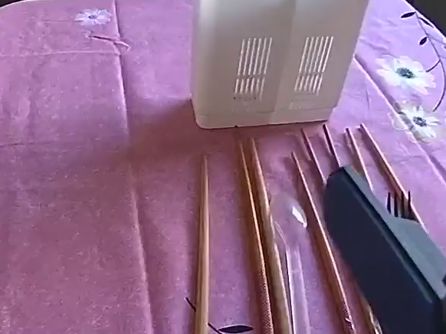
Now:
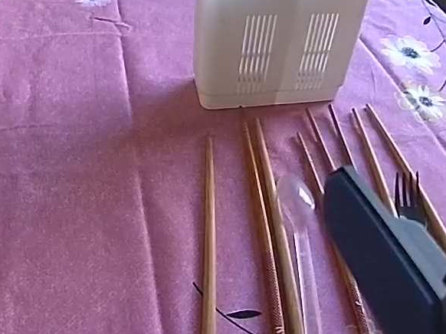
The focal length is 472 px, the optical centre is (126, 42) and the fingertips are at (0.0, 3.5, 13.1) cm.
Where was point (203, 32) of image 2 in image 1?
[199, 53]
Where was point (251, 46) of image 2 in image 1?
[247, 67]
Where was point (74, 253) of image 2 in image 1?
[70, 268]
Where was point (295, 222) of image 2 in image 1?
[287, 240]
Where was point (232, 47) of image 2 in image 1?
[228, 68]
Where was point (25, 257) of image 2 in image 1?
[22, 271]
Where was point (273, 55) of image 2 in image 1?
[268, 76]
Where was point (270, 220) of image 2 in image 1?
[263, 237]
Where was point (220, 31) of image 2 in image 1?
[216, 53]
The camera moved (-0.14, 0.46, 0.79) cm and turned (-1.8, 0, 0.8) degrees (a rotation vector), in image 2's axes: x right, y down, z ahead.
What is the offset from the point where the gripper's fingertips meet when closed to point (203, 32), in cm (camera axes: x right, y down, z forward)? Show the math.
Same point in image 1: (199, 53)
Lens distortion: small
Without the rotation = (199, 53) rotated by (1.8, 0, -0.8) degrees = (199, 37)
Shift in y = 37 - 32 = 5 px, too small to triangulate
Depth by eye ≈ 36.3 cm
Right of the camera = (x - centre x) × depth / focal length = (203 - 126) × 36.3 / 472 = 5.9 cm
Down from the camera = (y - centre y) × depth / focal length = (32 - 42) × 36.3 / 472 = -0.8 cm
From the fingertips = (right, down, depth) - fingertips = (5.9, -0.8, 36.3) - (0.0, 3.5, 13.1) = (5.9, -4.3, 23.2) cm
Between the fingers? no
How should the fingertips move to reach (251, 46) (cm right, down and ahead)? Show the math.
Same point in image 1: (247, 67)
Lens distortion: small
Without the rotation = (247, 67) rotated by (1.8, 0, -0.8) degrees = (247, 50)
Shift in x = 247 - 251 = -4 px, too small to triangulate
Depth by eye ≈ 36.2 cm
Right of the camera ≈ 9.8 cm
Down from the camera ≈ 0.3 cm
From the fingertips = (right, down, depth) - fingertips = (9.8, 0.3, 36.2) - (0.0, 3.5, 13.1) = (9.8, -3.2, 23.1) cm
Between the fingers? no
